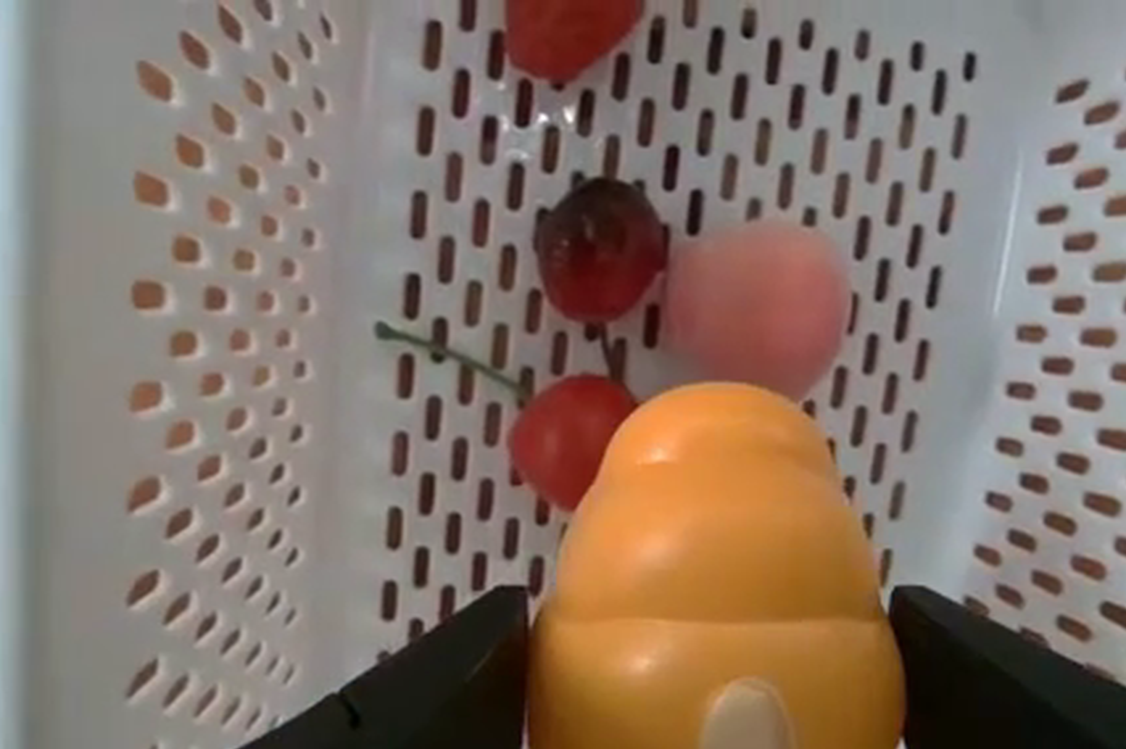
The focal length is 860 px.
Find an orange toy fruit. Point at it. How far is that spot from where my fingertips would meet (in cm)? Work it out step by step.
Where the fingertips would meet: pixel (725, 631), depth ≈ 11.0 cm
Orange toy fruit: pixel (705, 647), depth ≈ 8.5 cm
Forward = object depth - fingertip depth = 8.5 - 11.0 = -2.5 cm
Right of the fingertips ≈ -0.4 cm
Down from the fingertips ≈ -0.3 cm
Distance = √(forward² + right² + down²) = √((-2.5)² + (-0.4)² + (-0.3)²) = 2.5 cm
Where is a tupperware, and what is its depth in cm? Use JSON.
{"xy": [1064, 396], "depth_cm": 15.4}
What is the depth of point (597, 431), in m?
0.151
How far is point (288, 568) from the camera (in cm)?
14.5
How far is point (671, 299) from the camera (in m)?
0.157
